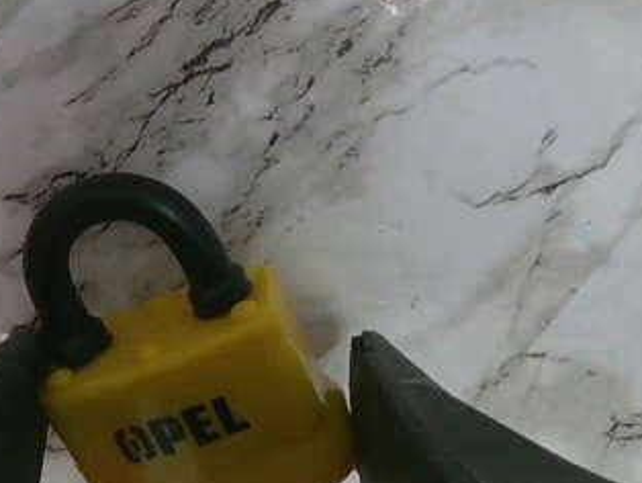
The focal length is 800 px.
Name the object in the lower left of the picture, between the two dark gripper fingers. It is a padlock.
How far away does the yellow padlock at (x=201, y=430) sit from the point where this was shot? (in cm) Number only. 13.2
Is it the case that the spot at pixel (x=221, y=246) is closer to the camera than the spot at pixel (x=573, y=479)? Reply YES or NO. NO.
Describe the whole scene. A yellow padlock with a dark shackle and the word OPEL on its body sits between two dark gripper fingers in the lower left. Behind it is a pale, marble-patterned surface with dark veins, and the rest of that surface is empty.
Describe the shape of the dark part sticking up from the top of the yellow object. It is a curved arch, like an upside-down U.
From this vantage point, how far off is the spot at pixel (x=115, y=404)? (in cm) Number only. 12.9
